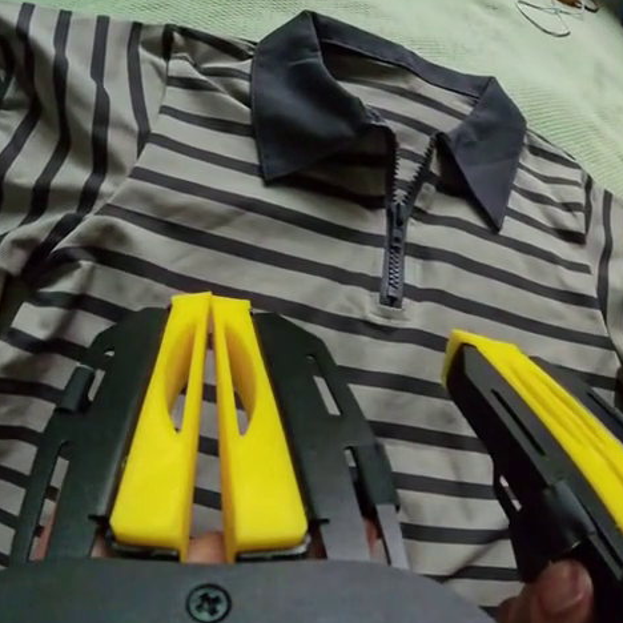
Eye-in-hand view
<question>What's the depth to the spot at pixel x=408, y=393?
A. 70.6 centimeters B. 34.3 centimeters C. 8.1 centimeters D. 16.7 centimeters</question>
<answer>B</answer>
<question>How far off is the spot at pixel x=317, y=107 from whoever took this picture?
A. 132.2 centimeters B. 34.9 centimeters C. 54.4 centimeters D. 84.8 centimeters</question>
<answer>B</answer>
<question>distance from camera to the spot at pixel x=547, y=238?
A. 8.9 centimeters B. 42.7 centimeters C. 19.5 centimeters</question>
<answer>B</answer>
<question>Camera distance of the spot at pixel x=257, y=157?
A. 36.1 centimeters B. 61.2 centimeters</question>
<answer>A</answer>
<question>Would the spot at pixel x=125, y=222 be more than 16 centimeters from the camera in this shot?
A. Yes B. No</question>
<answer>A</answer>
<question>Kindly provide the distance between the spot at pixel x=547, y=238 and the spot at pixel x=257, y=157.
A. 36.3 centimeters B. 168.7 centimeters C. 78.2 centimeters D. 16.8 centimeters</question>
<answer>A</answer>
